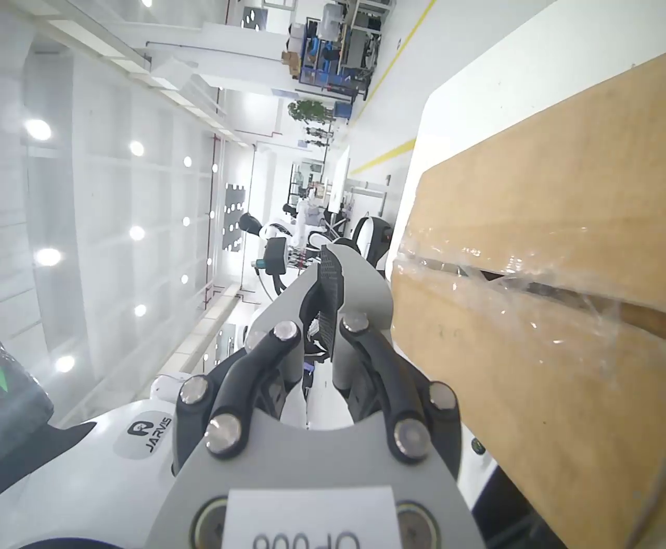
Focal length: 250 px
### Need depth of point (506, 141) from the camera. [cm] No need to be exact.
Its depth is about 18 cm.

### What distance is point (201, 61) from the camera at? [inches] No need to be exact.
Depth: 175 in.

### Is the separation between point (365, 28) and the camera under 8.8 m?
yes

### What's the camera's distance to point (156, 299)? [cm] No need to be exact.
It's 520 cm away.

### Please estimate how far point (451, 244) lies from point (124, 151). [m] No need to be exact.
Just about 5.69 m.

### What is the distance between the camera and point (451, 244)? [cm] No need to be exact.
Its depth is about 23 cm.

